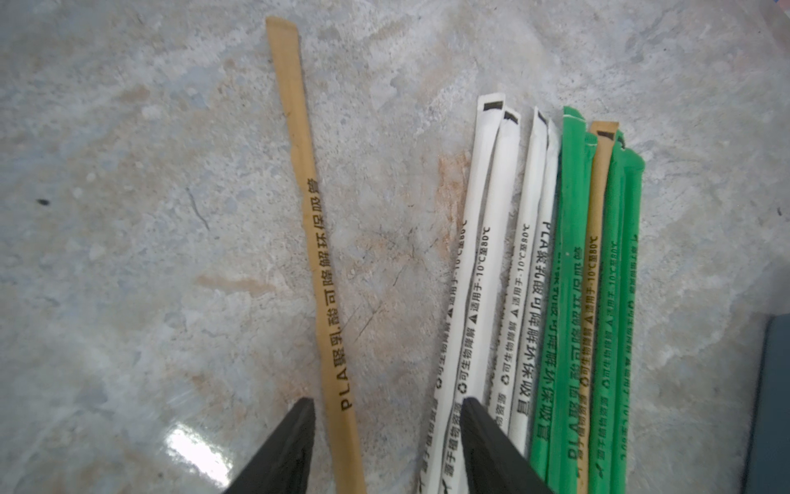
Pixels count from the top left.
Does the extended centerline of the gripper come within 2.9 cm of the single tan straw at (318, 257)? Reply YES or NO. NO
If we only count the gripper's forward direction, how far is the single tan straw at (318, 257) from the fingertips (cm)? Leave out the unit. 4
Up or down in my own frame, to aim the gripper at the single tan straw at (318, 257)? up
